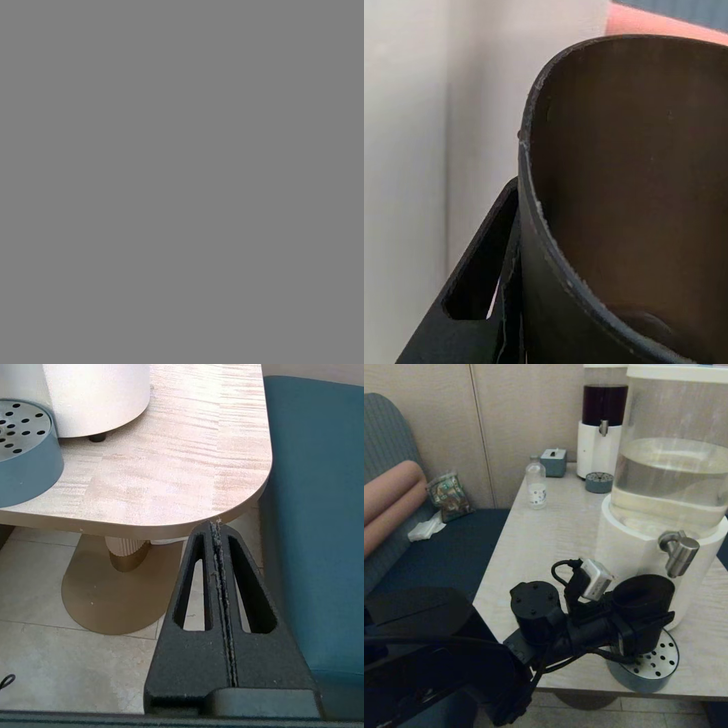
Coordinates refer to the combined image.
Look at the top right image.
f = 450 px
| estimated depth of the cup at pixel <696, 225> | 0.127 m |
| estimated depth of the point at <397, 135> | 0.130 m |
| estimated depth of the point at <429, 38> | 0.122 m |
| estimated depth of the point at <634, 66> | 0.109 m |
| estimated depth of the point at <715, 241> | 0.123 m |
